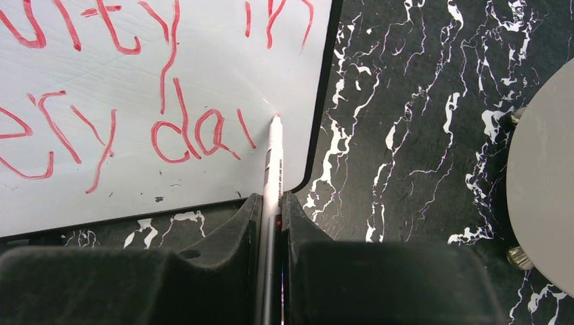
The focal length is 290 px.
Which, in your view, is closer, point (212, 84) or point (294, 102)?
point (212, 84)

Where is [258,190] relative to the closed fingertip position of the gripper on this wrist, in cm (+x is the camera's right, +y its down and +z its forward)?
(-1.5, 0.2, 8.1)

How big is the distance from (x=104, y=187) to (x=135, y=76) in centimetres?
8.8

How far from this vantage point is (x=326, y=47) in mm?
161

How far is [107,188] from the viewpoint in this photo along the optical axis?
0.20 meters

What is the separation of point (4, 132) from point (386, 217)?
28.6cm

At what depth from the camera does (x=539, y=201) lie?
0.26 meters

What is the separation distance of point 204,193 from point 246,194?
0.03m

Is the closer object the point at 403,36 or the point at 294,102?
the point at 294,102

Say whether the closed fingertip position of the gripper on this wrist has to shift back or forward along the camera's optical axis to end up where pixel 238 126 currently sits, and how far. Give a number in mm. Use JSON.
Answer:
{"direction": "forward", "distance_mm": 33}

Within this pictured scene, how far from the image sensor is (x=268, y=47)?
151 mm

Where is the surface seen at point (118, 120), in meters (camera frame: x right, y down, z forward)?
(-0.094, -0.025, 0.162)

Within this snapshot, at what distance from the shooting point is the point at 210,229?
25.1 centimetres

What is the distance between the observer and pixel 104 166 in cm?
18.1

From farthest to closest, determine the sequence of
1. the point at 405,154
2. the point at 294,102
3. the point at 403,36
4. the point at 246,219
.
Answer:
the point at 403,36
the point at 405,154
the point at 294,102
the point at 246,219

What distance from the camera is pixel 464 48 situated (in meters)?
0.34

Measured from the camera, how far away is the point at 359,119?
298mm

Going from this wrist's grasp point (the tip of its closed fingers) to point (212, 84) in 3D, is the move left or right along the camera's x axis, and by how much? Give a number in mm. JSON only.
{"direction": "left", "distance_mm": 33}

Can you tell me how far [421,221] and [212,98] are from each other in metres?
0.24

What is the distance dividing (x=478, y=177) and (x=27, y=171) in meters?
0.39

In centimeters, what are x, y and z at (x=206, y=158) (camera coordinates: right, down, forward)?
(-5.4, -0.5, 19.5)

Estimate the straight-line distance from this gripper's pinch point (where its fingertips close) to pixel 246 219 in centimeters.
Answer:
4.2

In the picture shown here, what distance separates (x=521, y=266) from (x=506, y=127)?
0.498ft

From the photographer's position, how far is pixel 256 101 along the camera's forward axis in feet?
0.57

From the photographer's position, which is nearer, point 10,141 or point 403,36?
point 10,141

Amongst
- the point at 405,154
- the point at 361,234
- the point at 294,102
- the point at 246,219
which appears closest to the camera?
the point at 246,219

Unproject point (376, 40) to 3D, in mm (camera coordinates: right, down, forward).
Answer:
(98, -136, 319)
